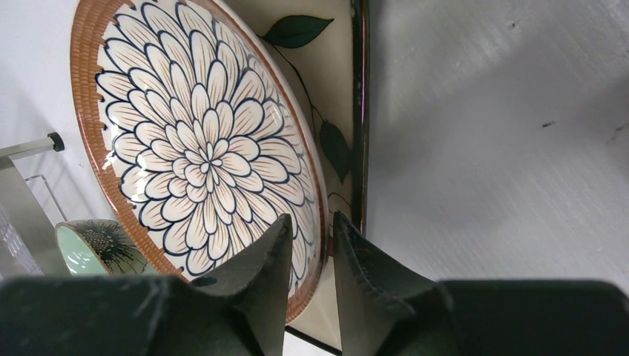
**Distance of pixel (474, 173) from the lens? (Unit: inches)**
5.3

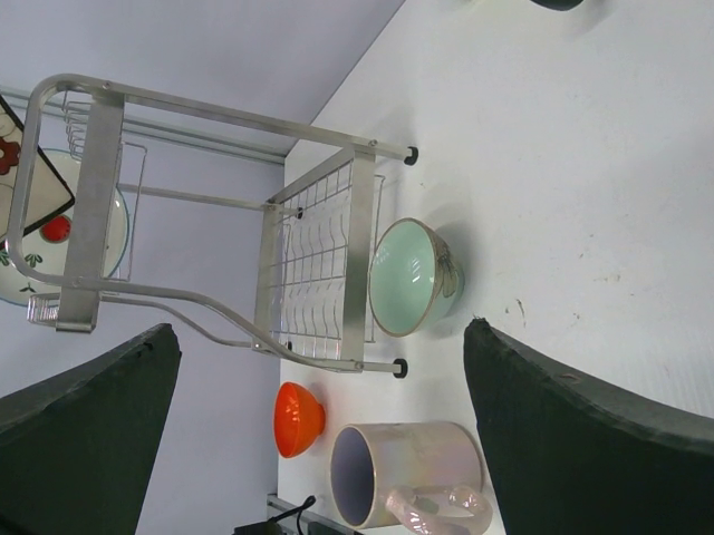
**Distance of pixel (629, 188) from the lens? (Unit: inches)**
14.0

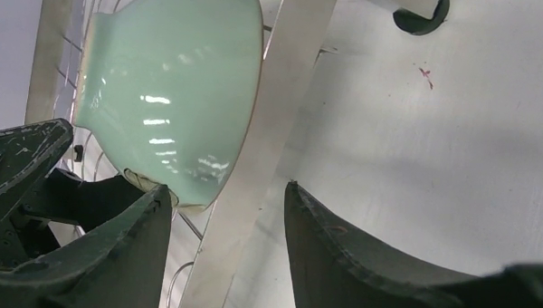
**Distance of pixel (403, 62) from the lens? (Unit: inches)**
7.7

